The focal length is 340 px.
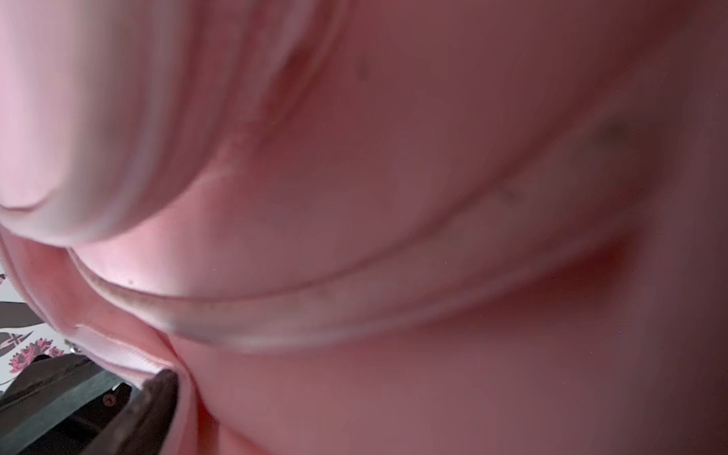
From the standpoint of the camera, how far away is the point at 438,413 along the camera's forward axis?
0.078 m

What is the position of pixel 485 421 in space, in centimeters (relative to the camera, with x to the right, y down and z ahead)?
(2.2, 3.4, 7.5)

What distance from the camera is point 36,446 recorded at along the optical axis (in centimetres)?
12.6

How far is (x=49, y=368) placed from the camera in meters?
0.145

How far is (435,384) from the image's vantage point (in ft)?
0.259

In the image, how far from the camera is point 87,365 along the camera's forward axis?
134mm

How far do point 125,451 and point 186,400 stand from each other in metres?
0.022

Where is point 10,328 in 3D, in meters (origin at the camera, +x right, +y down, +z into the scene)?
(-0.592, 0.162, 0.501)

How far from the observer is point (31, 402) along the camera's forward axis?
0.411 ft

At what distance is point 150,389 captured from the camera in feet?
0.249

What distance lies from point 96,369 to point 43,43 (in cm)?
13.6

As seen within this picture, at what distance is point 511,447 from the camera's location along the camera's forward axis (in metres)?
0.072

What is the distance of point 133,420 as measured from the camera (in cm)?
6.8

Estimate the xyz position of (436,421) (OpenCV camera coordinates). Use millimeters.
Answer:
(14, 37, 78)
